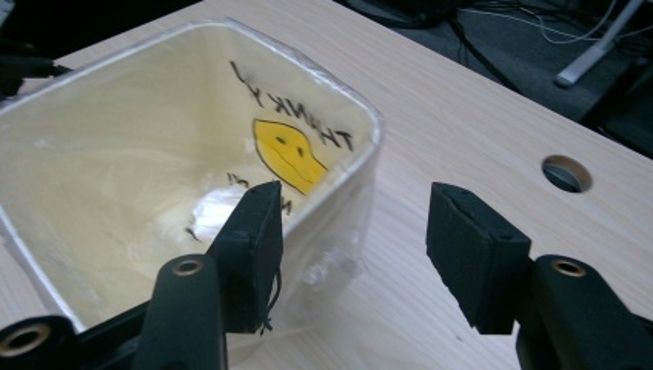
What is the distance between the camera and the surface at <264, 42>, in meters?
0.207 meters
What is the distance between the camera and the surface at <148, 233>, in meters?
0.281 meters
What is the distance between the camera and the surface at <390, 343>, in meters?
0.246 meters
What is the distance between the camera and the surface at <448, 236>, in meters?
0.086 meters
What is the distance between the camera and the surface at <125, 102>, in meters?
0.213 meters
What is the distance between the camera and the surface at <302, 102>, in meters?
0.211 meters
